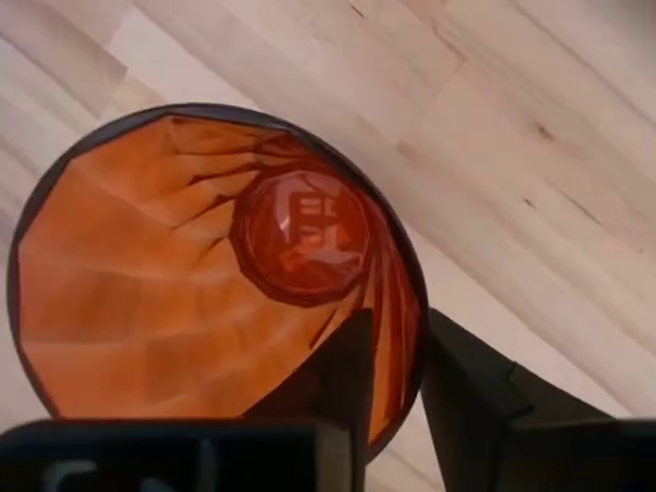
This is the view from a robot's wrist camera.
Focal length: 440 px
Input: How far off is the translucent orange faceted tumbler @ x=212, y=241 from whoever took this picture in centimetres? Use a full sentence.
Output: Relative to the camera, the translucent orange faceted tumbler @ x=212, y=241 sits at a depth of 11.5 centimetres.
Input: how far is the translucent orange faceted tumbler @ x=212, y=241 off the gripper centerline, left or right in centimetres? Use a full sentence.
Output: The left/right gap between the gripper fingers and the translucent orange faceted tumbler @ x=212, y=241 measures 4.9 centimetres to the left.
